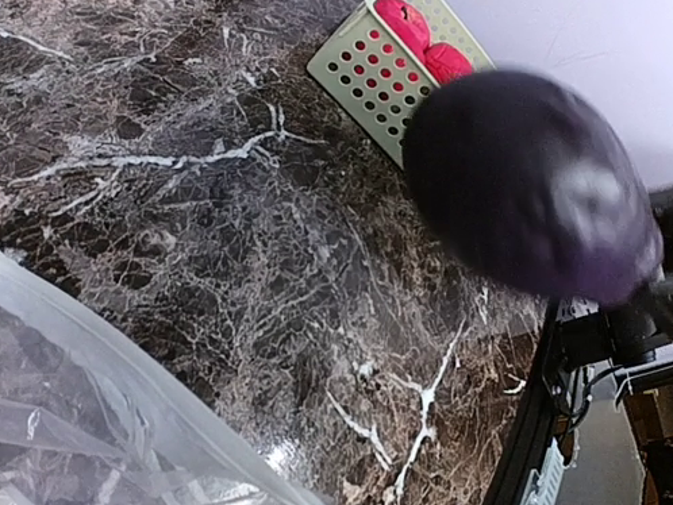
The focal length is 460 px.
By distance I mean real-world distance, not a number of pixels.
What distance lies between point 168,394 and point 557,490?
450 mm

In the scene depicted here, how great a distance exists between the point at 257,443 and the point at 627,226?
19.3 cm

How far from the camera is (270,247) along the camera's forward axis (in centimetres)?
27.3

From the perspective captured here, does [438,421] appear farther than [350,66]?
No

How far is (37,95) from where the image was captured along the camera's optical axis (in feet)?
0.642

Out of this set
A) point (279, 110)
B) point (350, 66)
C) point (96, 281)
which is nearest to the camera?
point (96, 281)

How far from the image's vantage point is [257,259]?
0.262m

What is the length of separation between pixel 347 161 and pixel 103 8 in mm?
214

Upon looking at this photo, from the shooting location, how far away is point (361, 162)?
14.69 inches

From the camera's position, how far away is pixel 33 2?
8.10 inches

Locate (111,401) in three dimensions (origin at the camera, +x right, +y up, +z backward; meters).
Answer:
(-0.095, -0.062, -0.173)

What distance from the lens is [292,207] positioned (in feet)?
0.978

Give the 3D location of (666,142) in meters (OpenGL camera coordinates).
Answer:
(0.490, 0.171, -0.557)

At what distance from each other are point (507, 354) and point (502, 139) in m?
0.364

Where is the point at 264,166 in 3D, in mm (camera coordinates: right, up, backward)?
(-46, 55, -293)

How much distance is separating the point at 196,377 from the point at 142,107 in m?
0.153

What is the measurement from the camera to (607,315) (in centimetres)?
47.7

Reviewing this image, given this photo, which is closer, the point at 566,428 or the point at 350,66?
the point at 350,66

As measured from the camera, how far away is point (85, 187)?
20.2 cm

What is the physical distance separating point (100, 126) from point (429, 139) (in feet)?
0.568

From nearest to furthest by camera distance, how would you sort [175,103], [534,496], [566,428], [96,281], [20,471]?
1. [20,471]
2. [96,281]
3. [175,103]
4. [534,496]
5. [566,428]

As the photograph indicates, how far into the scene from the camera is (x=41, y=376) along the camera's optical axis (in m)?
0.159

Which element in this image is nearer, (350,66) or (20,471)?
(20,471)
